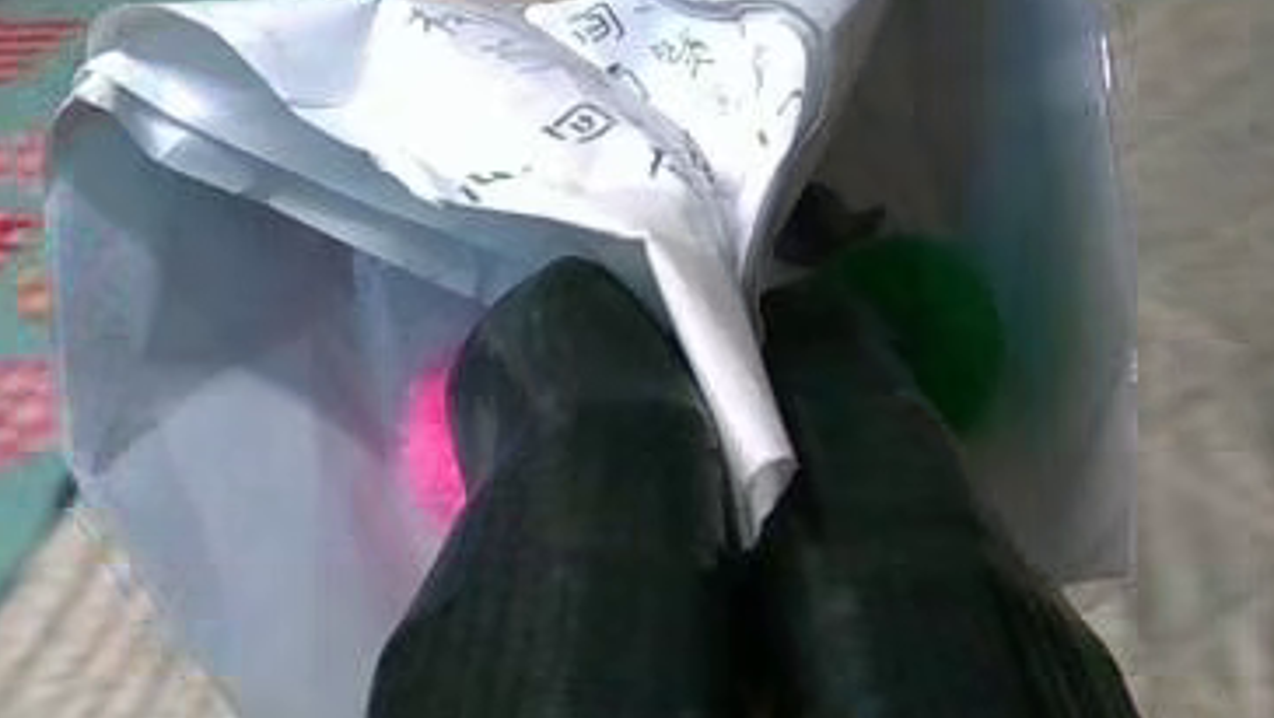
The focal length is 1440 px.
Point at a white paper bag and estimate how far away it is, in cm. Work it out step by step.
Pixel: (302, 187)
Edge pixels: (60, 342), (1102, 110)
Apparent span = sqrt((1102 - 60)**2 + (342 - 110)**2) = 1068 px
True span ~ 9.0 cm
Distance from the camera = focal length * true span / apparent span = 1440 * 9.0 / 1068 = 12.1 cm
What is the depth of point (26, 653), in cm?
66.6
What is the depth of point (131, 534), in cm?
12.1
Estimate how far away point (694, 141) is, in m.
0.108
